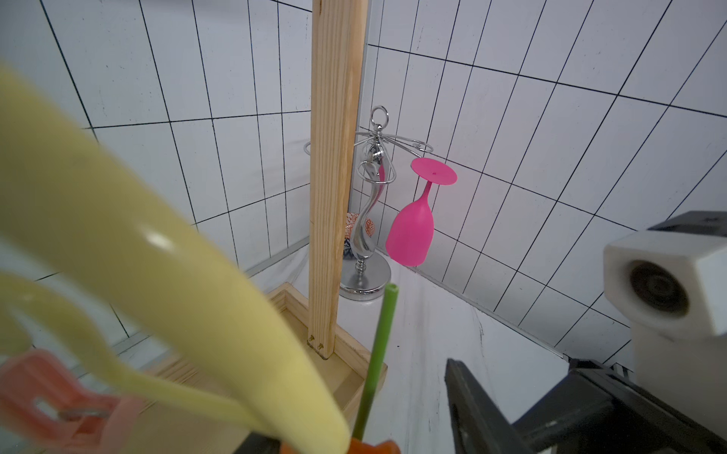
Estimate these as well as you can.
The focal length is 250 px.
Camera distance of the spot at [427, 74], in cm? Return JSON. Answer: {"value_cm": 50.8}
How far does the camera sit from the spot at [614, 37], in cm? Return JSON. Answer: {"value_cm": 35.5}
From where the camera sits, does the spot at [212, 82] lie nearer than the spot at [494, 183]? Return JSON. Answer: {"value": true}
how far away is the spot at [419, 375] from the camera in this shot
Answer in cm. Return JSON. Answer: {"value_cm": 42.8}
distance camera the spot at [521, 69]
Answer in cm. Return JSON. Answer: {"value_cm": 42.5}
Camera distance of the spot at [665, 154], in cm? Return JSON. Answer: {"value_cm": 36.9}
